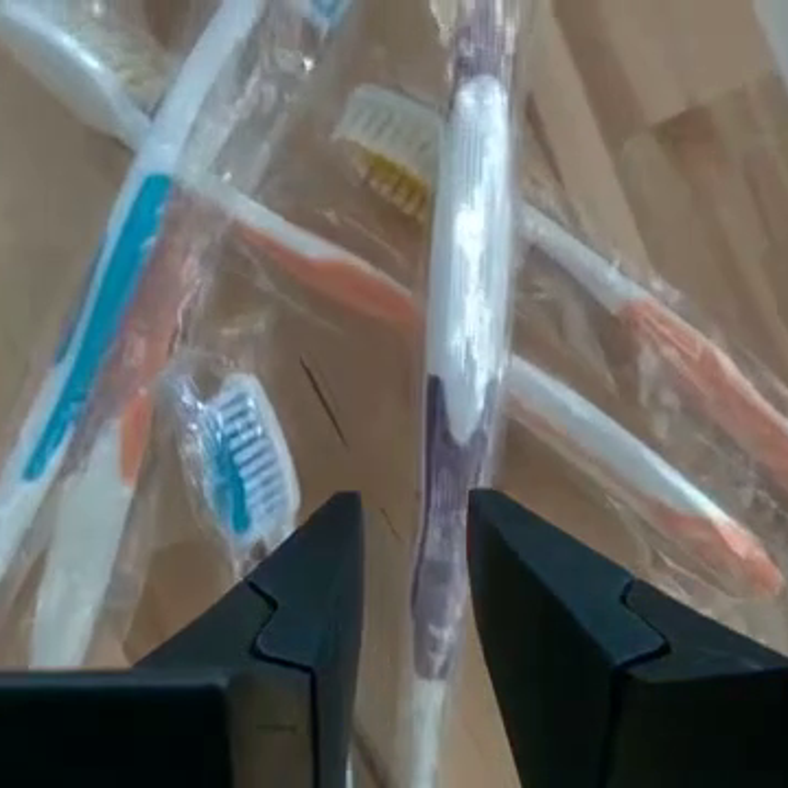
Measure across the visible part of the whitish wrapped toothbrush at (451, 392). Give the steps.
True size ≈ 1.4 cm
Opposite edges: (423, 391), (502, 396)
Size in pixels = √((502 − 423)² + (396 − 391)²) = 79 px
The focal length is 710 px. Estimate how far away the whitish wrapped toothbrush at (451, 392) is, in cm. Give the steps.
Depth = focal length × true size ÷ size in pixels = 710 × 1.4 ÷ 79 = 12.6 cm
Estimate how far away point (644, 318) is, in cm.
13.8
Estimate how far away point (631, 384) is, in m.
0.137
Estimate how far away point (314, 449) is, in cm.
14.4
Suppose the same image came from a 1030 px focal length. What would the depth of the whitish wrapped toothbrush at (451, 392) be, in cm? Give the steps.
Depth = focal length × true size ÷ size in pixels = 1030 × 1.4 ÷ 79 = 18.3 cm
